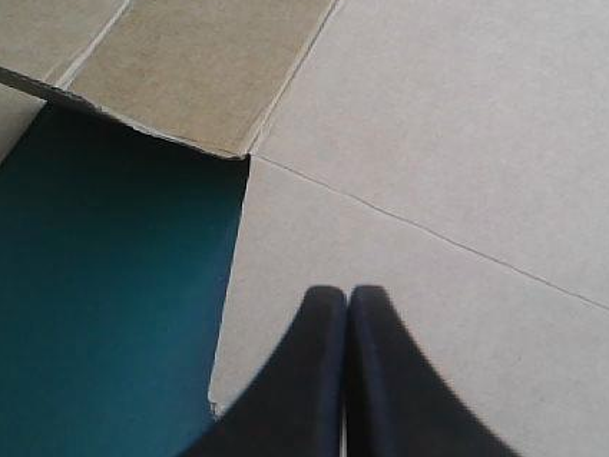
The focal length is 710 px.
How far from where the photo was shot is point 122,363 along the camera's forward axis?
26.7cm

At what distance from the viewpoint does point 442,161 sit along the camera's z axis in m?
0.300

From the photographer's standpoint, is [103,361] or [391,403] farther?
[103,361]

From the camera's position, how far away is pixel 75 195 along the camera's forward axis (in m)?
0.292

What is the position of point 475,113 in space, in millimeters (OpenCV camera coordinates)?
(76, -51, 309)

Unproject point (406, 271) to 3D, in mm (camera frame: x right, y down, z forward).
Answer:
(40, 17, 280)

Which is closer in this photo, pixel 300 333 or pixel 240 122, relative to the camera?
pixel 300 333

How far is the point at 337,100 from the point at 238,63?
0.154ft

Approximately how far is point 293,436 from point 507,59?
28.0 cm

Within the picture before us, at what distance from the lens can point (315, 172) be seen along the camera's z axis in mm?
298

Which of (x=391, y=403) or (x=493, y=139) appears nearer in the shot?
(x=391, y=403)

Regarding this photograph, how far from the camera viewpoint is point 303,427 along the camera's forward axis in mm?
80

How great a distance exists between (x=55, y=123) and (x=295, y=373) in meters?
0.246

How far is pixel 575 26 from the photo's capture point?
32.9 centimetres

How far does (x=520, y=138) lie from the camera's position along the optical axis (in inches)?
11.98

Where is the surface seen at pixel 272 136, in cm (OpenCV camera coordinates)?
(-1.4, -4.0, 30.4)

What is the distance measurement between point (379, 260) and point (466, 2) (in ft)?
0.470

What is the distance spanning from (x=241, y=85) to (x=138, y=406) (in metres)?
0.135

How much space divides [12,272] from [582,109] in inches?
9.74

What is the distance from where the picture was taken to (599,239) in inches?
11.24

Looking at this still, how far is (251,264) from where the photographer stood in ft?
0.922
